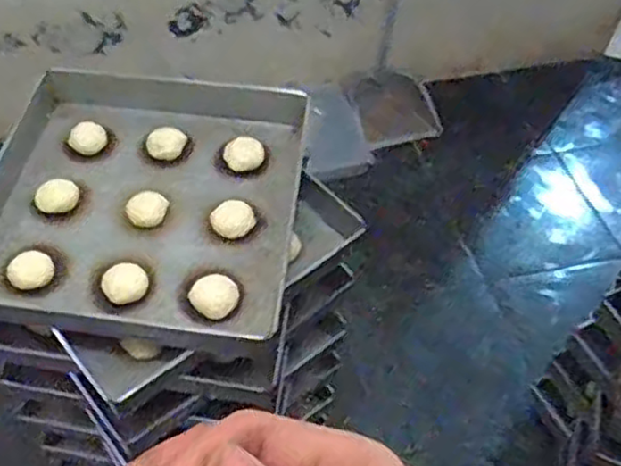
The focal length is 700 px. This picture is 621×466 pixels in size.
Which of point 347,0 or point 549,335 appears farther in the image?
point 347,0

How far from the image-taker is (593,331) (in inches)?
53.05

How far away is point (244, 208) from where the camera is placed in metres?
0.920

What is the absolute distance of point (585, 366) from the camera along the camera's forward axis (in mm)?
1405

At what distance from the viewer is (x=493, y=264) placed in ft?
5.826

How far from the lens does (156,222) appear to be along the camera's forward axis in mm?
916

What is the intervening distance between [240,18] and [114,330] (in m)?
1.364

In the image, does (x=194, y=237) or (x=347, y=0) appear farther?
(x=347, y=0)

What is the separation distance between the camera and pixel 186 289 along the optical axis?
0.875 meters

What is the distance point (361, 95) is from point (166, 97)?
4.098 ft

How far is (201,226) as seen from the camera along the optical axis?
930 mm

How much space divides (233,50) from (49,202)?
1.252 m

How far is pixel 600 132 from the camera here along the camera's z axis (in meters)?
2.117

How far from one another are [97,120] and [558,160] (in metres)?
1.512

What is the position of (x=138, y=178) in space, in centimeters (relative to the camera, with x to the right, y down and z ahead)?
(-24.7, -7.9, 97.5)

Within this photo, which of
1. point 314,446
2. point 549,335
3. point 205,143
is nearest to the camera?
point 314,446

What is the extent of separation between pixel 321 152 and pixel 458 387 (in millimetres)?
806

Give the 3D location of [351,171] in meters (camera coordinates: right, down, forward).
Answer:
(0.120, -0.186, 2.136)

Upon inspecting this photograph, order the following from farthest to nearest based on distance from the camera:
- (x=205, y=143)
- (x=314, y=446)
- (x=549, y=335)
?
1. (x=549, y=335)
2. (x=205, y=143)
3. (x=314, y=446)

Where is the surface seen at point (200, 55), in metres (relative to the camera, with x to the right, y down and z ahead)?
(-0.327, -0.524, 2.019)

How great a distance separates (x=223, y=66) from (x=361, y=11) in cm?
43.8

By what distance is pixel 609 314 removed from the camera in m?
1.288

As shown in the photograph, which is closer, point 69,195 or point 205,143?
point 69,195
